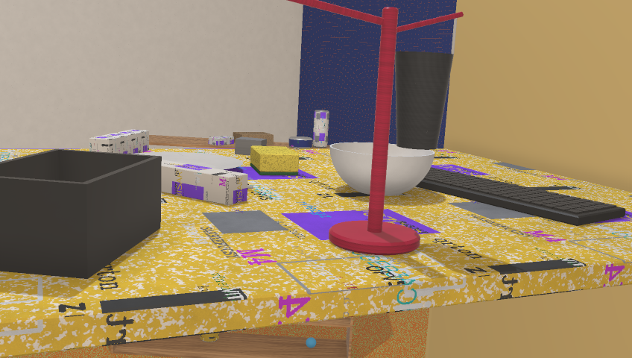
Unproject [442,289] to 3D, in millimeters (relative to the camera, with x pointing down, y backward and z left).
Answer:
(107, -617, -123)

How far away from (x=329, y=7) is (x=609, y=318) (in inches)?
36.13

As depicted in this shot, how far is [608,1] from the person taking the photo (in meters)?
1.21

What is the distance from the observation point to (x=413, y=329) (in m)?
2.68

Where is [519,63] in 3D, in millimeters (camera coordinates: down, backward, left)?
(-265, -1442, -465)

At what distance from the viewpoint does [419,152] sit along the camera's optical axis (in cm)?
108.0

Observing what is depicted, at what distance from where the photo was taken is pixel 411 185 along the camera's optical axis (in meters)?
1.00

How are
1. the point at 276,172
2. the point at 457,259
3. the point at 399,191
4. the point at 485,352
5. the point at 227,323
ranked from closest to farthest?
the point at 227,323, the point at 457,259, the point at 399,191, the point at 276,172, the point at 485,352

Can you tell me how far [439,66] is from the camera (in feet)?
2.30

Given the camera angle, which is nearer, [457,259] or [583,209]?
[457,259]

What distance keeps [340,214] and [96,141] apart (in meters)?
0.56

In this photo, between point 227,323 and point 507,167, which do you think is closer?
point 227,323

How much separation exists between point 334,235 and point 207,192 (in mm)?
262

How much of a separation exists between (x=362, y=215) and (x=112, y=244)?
36.6 centimetres

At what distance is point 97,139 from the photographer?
118.4 cm

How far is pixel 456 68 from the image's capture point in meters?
1.66

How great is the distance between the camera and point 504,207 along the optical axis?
962mm
